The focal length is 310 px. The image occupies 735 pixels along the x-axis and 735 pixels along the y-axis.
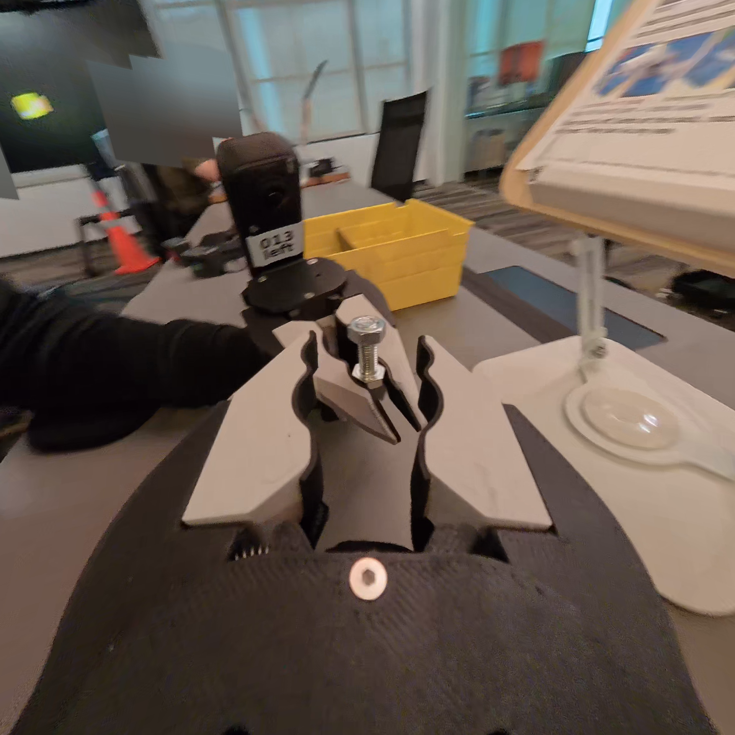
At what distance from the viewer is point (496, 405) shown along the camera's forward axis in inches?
3.61

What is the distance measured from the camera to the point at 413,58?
4006 mm

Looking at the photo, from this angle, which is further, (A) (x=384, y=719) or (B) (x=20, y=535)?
(B) (x=20, y=535)

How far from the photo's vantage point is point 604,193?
165 mm

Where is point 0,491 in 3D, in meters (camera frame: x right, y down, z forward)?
(-0.328, 0.111, 0.276)

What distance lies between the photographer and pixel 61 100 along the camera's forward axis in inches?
100.53

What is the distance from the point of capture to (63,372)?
0.299 meters

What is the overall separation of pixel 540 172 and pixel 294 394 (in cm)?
23.3

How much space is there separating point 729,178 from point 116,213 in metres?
4.090

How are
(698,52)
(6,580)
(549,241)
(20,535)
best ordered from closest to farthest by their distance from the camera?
(698,52) → (6,580) → (20,535) → (549,241)

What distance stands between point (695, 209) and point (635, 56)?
0.169 metres

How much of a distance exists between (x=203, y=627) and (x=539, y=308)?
460mm

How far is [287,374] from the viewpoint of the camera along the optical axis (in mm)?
104

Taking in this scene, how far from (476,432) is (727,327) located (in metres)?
2.048

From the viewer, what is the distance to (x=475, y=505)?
65mm

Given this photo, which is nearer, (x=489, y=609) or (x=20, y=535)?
(x=489, y=609)

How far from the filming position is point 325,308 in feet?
0.712

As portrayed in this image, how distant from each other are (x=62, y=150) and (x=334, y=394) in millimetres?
4172

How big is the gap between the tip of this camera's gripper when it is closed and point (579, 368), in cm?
26.3

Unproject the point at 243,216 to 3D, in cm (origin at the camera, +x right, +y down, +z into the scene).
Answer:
(-7.4, -9.0, 18.4)

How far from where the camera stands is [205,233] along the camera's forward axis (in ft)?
3.564

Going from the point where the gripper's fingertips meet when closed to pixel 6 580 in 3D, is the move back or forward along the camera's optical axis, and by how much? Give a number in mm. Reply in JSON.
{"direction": "forward", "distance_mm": 62}

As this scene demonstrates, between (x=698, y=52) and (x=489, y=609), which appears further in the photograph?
(x=698, y=52)

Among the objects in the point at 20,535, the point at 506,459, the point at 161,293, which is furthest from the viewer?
the point at 161,293

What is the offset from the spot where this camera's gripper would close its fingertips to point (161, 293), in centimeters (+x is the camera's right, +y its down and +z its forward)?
(-43.1, -14.0, 49.2)

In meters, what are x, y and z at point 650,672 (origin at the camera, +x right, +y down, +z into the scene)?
(0.040, 0.043, 0.044)

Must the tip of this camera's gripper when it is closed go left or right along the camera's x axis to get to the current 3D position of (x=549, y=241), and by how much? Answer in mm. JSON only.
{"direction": "right", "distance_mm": 1441}
